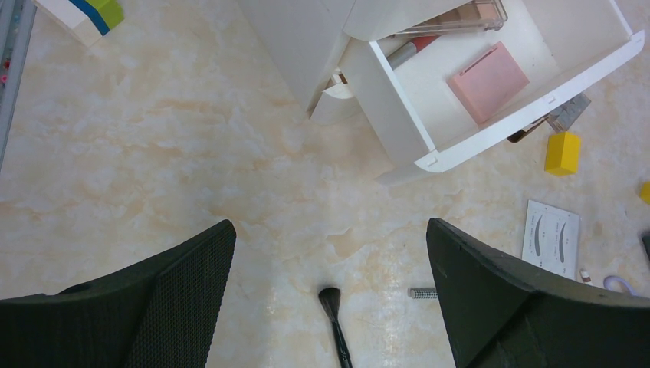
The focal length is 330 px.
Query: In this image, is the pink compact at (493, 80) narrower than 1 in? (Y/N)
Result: N.
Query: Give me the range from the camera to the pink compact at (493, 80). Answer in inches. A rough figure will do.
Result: It's about 12 in away.
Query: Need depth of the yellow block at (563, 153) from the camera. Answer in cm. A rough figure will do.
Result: Looks like 41 cm.
